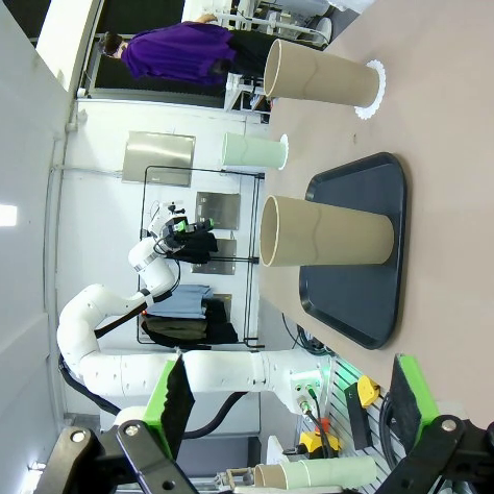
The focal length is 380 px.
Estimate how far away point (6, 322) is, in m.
2.591
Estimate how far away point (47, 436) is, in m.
3.344
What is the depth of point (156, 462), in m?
0.081
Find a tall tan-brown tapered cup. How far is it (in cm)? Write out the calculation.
Location: (304, 233)
Endpoints: (327, 205), (327, 264)
Apparent span = 264 - 205 = 59 px
Physical span ≈ 7.0 cm
Depth = focal length · physical span / apparent span = 380 · 7.0 / 59 = 45.1 cm
